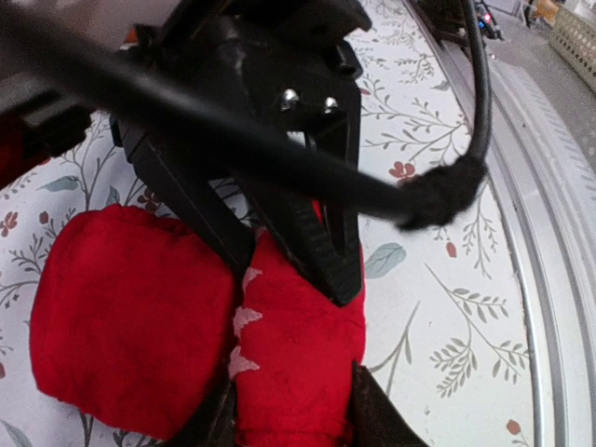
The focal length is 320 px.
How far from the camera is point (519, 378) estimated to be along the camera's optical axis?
0.102 meters

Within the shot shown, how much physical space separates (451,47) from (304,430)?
0.359 metres

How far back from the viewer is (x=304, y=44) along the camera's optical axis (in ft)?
0.288

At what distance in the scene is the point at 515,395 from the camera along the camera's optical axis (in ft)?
0.320

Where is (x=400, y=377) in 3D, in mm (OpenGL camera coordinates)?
(40, -59, -105)

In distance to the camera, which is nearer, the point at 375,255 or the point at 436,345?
the point at 436,345

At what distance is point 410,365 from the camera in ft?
0.352

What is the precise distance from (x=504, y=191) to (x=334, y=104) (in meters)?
0.131

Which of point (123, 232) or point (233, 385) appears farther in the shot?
point (123, 232)

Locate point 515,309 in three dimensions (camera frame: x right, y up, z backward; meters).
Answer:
(0.103, -0.042, -0.120)

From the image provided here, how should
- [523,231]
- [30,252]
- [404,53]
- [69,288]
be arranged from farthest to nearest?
[404,53] > [523,231] > [30,252] > [69,288]

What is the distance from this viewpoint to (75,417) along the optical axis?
8.5 cm

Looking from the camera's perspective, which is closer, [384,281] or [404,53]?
[384,281]

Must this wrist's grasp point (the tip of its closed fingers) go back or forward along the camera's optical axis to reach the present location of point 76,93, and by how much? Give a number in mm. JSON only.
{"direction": "back", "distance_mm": 67}

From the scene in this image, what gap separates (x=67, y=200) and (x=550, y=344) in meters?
0.257

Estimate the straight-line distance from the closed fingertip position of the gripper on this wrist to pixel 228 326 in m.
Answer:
0.029

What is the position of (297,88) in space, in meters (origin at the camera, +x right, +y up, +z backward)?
(0.001, 0.036, -0.082)

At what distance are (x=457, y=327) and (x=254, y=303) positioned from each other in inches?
3.43

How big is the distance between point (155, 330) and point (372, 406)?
7.4 cm

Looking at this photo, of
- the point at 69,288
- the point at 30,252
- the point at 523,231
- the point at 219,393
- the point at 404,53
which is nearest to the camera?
the point at 219,393

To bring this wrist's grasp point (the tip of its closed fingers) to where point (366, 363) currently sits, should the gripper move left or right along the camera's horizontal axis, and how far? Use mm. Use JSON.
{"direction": "right", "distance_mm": 26}

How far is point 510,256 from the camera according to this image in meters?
0.136

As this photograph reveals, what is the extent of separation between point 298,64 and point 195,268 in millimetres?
78

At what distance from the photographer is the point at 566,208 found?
0.158 metres

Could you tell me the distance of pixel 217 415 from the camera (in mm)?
64

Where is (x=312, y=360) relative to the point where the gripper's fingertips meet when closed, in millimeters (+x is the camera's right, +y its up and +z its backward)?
(4, 15, 16)

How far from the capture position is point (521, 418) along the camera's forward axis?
9.1 cm
